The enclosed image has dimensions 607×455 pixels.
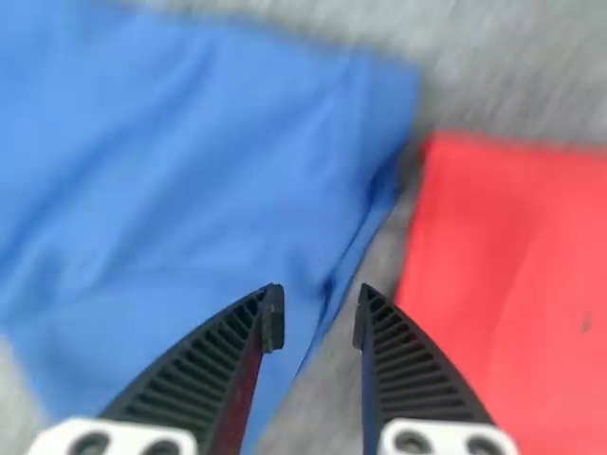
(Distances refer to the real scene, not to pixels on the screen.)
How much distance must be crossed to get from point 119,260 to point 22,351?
0.229ft

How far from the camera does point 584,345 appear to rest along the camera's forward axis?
0.628 ft

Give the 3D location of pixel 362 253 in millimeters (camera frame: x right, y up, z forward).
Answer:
(23, -12, 195)

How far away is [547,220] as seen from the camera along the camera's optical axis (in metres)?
0.170

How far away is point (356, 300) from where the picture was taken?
8.03 inches

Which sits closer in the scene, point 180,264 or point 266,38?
point 266,38

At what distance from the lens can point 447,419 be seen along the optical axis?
3.15 inches

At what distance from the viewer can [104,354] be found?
0.677 ft

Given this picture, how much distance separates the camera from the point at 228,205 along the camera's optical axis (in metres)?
0.186

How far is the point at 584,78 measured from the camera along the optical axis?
0.178 m

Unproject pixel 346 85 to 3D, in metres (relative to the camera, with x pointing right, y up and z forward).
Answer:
(0.014, 0.058, 0.173)

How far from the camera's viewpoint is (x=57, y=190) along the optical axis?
18.0 cm

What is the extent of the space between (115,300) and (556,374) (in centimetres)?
20.4

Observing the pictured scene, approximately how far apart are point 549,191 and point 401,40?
8.3 cm

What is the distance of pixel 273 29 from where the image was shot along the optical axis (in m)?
0.166

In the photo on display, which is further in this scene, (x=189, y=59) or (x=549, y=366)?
(x=549, y=366)

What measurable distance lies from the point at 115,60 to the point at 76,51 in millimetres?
15

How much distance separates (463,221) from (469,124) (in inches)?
1.77

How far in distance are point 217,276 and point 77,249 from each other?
0.202 feet

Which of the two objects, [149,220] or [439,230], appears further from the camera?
[149,220]

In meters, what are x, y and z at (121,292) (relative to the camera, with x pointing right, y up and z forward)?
(-0.087, -0.030, 0.196)
